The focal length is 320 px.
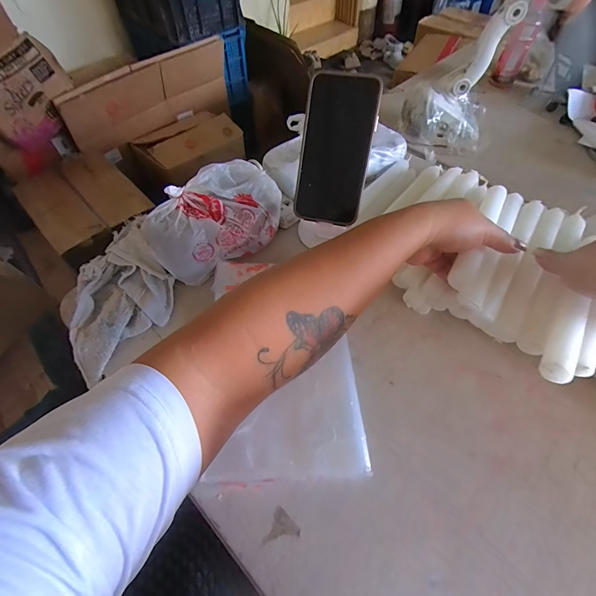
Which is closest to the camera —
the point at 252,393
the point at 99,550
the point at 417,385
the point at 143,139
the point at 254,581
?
the point at 99,550

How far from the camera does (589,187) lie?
550mm

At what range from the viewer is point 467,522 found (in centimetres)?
27.5

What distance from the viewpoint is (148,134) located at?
1455 millimetres

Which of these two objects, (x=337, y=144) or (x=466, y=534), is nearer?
(x=466, y=534)

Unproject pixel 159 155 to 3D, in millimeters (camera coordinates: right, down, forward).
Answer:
(-537, -551, 1237)

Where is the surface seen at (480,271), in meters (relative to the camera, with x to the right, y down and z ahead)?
(0.175, -0.026, 0.305)

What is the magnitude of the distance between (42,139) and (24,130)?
0.272 ft

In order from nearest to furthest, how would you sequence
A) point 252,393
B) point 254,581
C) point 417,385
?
point 252,393 → point 254,581 → point 417,385

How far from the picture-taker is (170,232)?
1.254 ft

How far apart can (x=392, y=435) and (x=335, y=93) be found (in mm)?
375

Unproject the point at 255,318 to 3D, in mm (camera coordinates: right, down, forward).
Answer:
(-28, 14, 213)

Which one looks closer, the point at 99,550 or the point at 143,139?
the point at 99,550

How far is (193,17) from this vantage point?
1410mm

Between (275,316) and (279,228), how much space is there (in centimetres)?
28.4

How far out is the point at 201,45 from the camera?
1476 millimetres

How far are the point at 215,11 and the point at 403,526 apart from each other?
1992 millimetres

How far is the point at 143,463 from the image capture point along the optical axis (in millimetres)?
164

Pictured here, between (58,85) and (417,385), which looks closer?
(417,385)

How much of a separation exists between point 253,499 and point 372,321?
226mm

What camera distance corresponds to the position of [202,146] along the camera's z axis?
1351mm

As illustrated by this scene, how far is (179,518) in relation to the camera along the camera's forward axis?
1.519 ft

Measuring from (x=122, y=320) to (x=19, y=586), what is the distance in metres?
0.294
